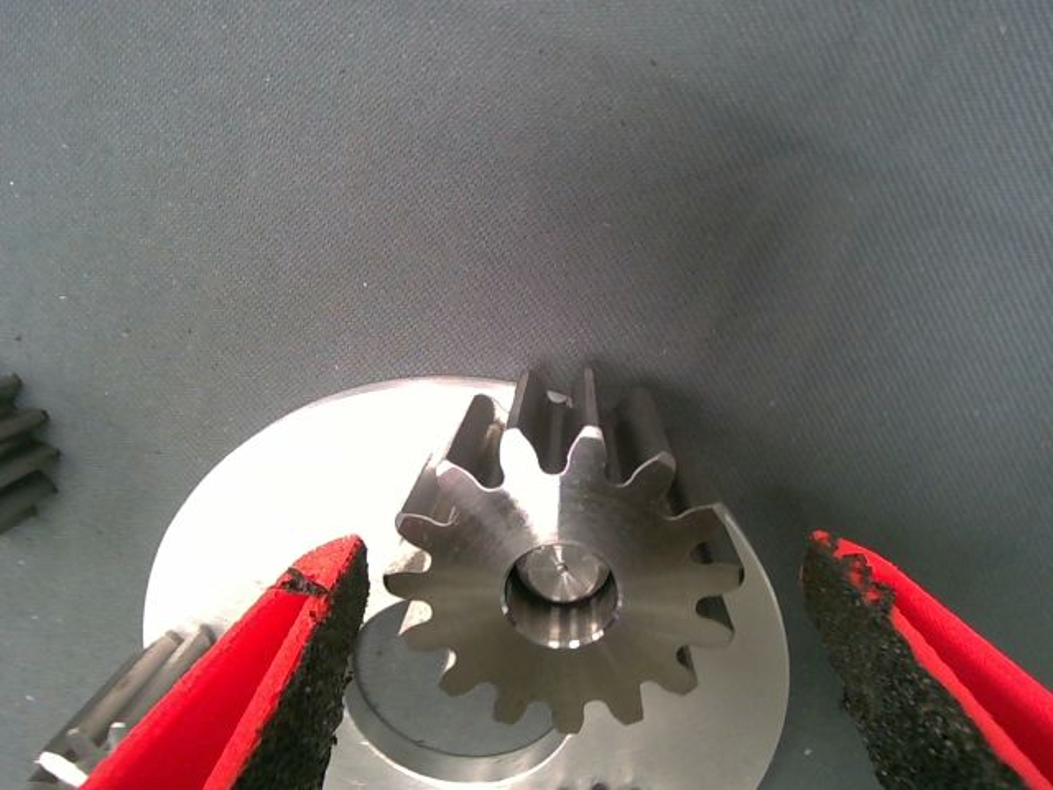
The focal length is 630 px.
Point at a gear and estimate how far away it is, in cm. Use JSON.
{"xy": [568, 580], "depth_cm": 9.5}
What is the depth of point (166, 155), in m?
0.11
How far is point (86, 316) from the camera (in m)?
0.12
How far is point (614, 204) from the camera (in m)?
0.11
